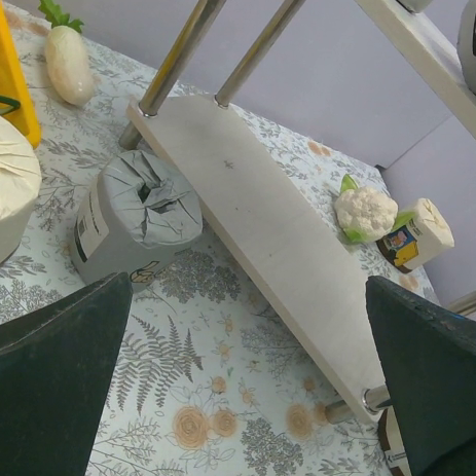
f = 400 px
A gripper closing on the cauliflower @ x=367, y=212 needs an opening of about 4.6 in.
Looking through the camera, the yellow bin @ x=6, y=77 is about 17.3 in away.
